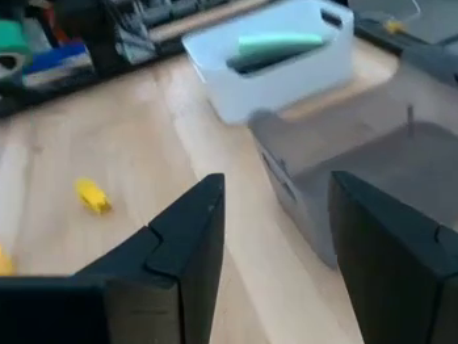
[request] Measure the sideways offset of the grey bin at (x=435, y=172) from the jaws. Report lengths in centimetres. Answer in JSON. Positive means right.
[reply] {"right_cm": 12.4}
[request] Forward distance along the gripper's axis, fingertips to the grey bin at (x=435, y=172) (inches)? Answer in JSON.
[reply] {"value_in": 6.1}
